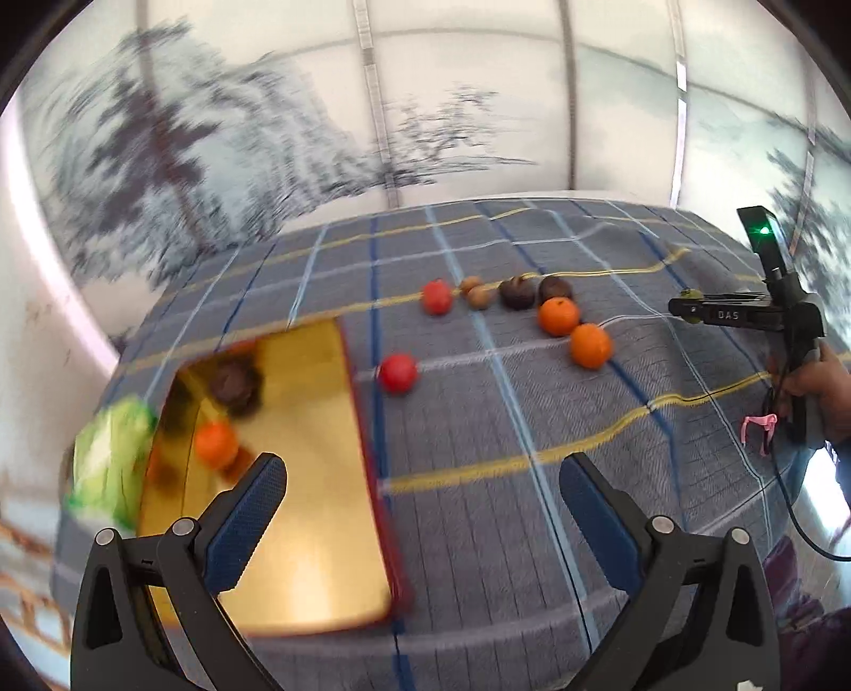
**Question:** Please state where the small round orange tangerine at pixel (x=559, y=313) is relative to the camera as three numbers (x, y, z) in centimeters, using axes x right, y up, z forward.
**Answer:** [12.3, 4.2, 27.4]

